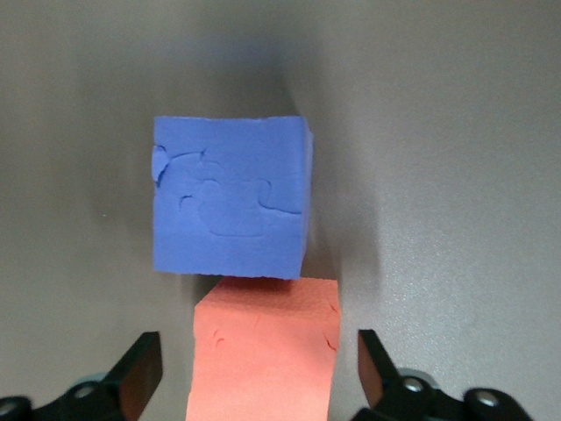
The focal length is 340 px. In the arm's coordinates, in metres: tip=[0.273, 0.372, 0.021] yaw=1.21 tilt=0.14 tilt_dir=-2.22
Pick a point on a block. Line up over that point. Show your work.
Block: pixel (232, 177)
Where the gripper would land: (260, 335)
Offset right in the image: about -0.004 m
Offset up in the image: about 0.075 m
Image right, in the arm's axes = (cos(yaw), sin(yaw)) = (cos(1.21), sin(1.21)) = (0.353, 0.936)
Image up, in the arm's axes = (-sin(yaw), cos(yaw)) = (-0.936, 0.353)
Move = offset right * image right + offset up * image up = -0.004 * (0.353, 0.936) + 0.075 * (-0.936, 0.353) = (-0.072, 0.023) m
New position = tip + move = (0.273, 0.372) + (-0.072, 0.023) = (0.201, 0.395) m
Distance to move = sqrt((-0.072)^2 + 0.023^2) = 0.076 m
Lined up already (within 0.02 m)? 0.076 >= 0.02, so no
